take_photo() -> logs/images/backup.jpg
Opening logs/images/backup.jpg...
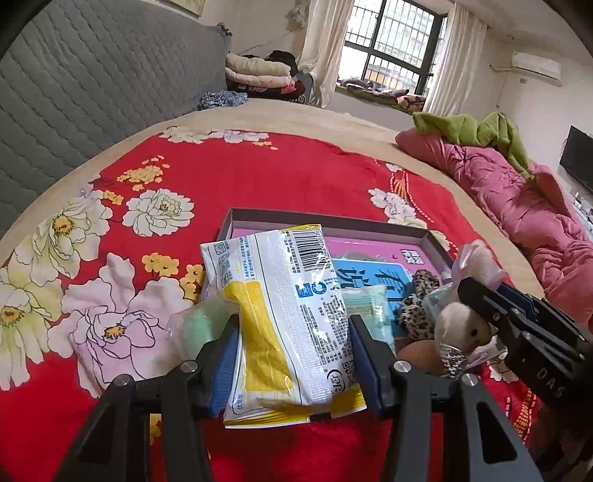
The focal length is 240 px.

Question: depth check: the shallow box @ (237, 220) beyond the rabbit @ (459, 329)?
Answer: yep

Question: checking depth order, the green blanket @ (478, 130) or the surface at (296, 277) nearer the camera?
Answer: surface at (296, 277)

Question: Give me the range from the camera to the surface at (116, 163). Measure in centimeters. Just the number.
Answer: 35.6

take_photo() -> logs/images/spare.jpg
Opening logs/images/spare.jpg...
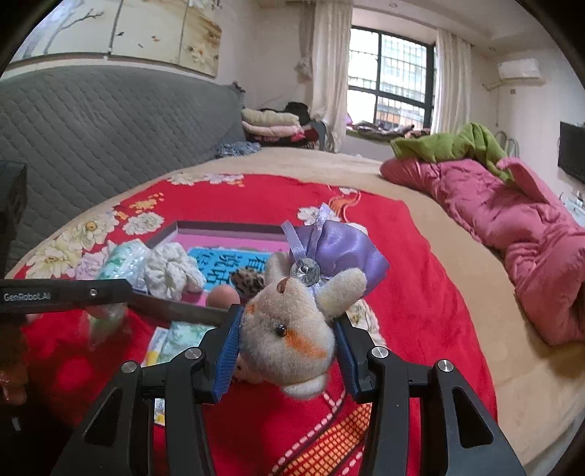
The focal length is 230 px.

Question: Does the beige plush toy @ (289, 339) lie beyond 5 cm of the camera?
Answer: yep

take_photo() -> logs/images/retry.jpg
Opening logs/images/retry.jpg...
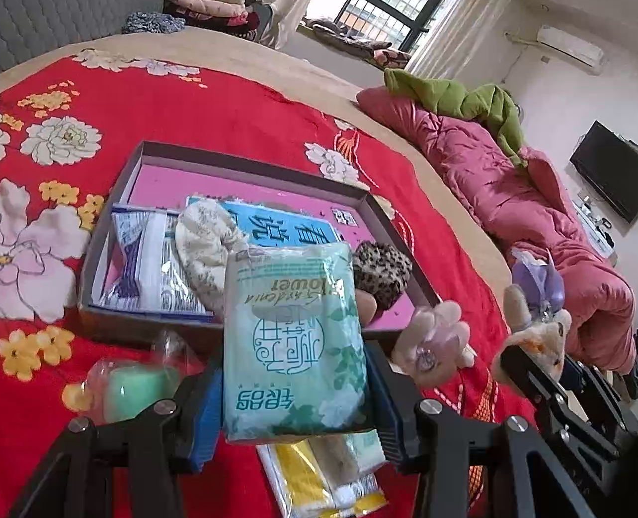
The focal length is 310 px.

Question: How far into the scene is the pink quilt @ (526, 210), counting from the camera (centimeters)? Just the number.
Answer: 70.8

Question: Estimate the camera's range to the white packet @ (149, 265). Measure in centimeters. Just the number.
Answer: 16.2

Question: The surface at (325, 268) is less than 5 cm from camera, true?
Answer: nope

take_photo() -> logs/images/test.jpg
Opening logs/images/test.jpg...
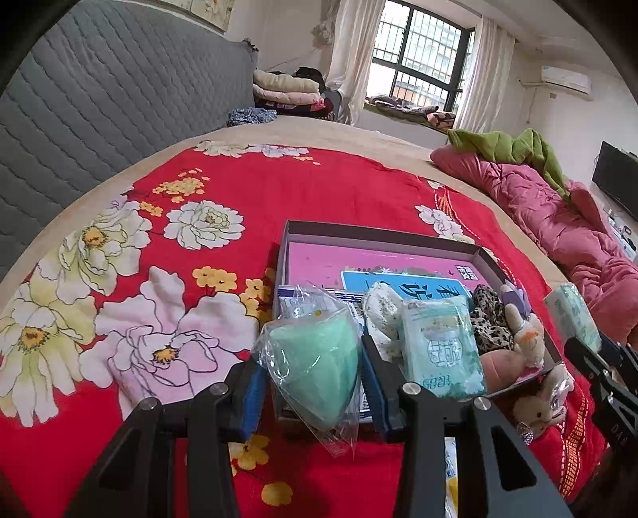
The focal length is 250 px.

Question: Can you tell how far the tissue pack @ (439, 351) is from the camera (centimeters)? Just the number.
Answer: 13.4

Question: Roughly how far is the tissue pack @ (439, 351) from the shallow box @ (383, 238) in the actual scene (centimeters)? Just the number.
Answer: 19.4

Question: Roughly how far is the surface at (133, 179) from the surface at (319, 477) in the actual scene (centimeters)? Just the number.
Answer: 54.7

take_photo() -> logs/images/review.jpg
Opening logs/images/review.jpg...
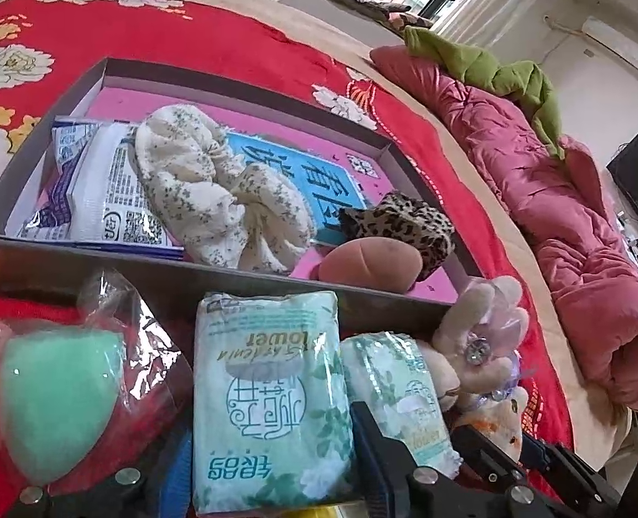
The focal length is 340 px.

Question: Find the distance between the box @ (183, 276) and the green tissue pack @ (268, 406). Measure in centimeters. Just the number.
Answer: 5.4

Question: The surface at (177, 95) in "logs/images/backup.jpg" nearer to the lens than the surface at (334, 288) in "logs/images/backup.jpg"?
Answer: nope

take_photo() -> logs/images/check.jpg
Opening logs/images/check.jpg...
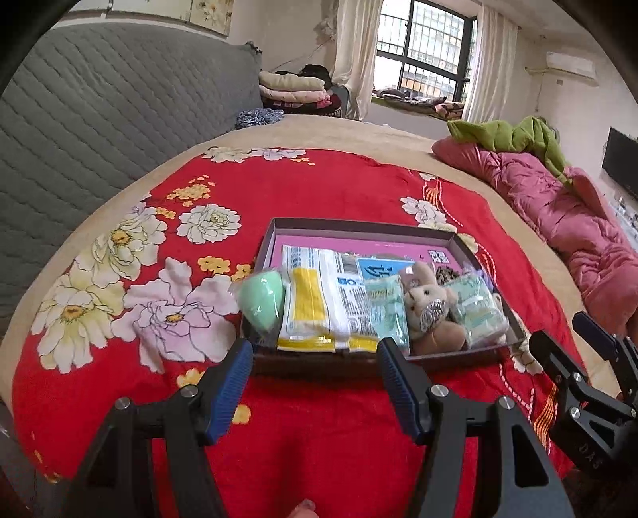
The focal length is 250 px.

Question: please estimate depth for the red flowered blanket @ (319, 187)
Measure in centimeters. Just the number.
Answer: 47.2

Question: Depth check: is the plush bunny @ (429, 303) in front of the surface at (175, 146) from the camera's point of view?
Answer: yep

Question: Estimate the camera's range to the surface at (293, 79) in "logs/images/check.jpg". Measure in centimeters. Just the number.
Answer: 133.7

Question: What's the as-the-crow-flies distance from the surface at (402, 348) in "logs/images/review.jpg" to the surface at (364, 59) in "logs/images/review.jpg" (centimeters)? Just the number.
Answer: 115.9

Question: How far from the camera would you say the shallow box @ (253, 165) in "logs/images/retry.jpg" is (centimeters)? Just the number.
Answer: 33.7

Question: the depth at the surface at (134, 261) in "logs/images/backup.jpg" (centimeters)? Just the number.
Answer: 20.8

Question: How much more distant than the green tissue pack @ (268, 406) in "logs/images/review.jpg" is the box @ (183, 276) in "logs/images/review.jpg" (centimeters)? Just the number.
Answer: 2.0

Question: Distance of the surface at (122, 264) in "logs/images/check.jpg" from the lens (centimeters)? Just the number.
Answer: 25.5

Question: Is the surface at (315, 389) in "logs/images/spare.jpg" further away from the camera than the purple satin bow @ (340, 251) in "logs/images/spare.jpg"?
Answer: nope

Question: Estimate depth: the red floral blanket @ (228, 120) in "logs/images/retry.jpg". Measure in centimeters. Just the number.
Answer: 43.1

